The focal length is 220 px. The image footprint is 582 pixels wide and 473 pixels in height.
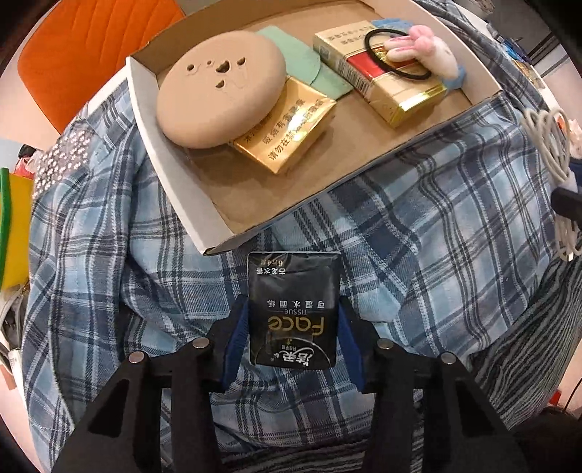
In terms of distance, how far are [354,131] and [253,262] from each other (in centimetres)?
9.8

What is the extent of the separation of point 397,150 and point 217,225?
11.0 centimetres

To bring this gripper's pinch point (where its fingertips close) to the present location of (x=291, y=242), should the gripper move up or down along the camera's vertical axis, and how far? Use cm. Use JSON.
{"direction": "up", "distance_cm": 3.5}

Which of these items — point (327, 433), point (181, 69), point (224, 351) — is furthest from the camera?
point (327, 433)

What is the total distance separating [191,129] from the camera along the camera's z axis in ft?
0.300

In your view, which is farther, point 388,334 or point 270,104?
point 388,334

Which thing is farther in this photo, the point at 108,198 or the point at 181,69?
the point at 108,198

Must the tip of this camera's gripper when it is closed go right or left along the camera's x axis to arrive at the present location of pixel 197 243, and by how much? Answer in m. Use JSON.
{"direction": "left", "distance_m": 0.039}

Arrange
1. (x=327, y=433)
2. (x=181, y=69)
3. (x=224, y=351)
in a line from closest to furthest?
(x=224, y=351) → (x=181, y=69) → (x=327, y=433)

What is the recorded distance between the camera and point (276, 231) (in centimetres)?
12.3

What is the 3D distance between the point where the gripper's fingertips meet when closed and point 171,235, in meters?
0.088

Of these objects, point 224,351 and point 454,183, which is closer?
point 224,351

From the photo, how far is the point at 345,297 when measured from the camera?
0.106m

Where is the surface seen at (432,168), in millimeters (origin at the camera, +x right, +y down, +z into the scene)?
(87, -46, 111)

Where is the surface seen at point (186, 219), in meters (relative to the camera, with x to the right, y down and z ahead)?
(-0.046, -0.010, 0.091)

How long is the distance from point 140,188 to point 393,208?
17.2 cm

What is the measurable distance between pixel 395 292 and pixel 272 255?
0.069 metres

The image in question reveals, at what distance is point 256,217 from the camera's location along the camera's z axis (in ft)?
0.405

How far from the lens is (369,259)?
0.379 ft

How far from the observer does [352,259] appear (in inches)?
4.53

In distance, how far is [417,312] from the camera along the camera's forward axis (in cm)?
12.0

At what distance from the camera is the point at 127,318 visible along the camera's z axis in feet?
0.391

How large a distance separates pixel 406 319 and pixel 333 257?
6.9 cm

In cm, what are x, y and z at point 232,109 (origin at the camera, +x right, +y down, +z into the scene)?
(-2.7, -6.1, 8.7)

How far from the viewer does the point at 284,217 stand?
0.122 m

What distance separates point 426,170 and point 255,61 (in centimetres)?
11.3

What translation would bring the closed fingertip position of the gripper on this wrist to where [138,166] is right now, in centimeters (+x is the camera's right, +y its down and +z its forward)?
(-11.6, -9.3, 0.5)
